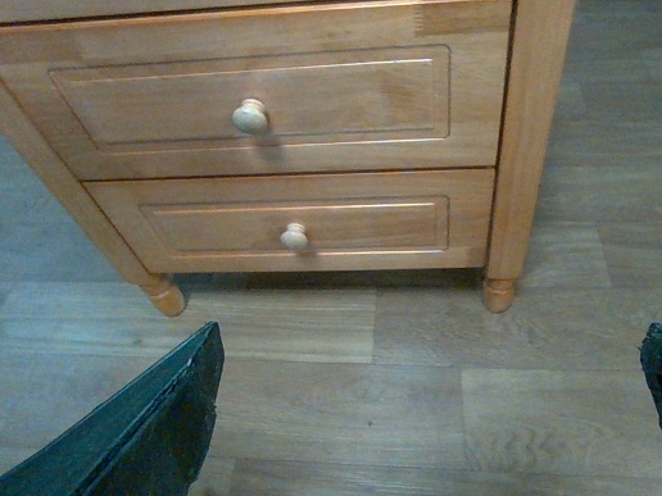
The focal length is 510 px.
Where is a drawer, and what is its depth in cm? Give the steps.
Location: (370, 221)
Endpoints: (118, 229), (488, 217)
Size in pixels = √((488 − 118)² + (229 − 217)²) = 370 px
Real size ≈ 36.5 cm
Distance = focal length × real size / size in pixels = 510 × 36.5 / 370 = 50.3 cm
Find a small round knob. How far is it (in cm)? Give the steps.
Location: (249, 118)
Endpoints: (232, 116), (266, 116)
Size in pixels = 266 − 232 = 34 px
Real size ≈ 2.4 cm
Distance = focal length × real size / size in pixels = 510 × 2.4 / 34 = 36.0 cm
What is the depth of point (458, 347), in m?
0.60
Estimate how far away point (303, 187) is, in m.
0.45
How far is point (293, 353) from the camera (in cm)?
61.1
